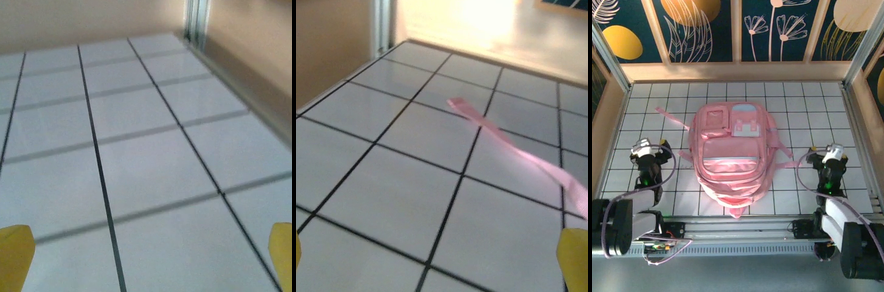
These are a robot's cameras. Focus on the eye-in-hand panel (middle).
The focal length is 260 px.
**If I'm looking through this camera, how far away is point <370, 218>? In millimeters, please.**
Roughly 210 mm from the viewpoint.

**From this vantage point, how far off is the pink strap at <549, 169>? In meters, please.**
That's 0.279 m.

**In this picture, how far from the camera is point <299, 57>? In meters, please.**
Its depth is about 0.332 m.

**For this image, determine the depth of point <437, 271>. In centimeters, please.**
Depth: 18.8 cm.

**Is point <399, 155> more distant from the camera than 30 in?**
no

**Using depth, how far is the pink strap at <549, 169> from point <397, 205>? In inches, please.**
I get 6.4 in.

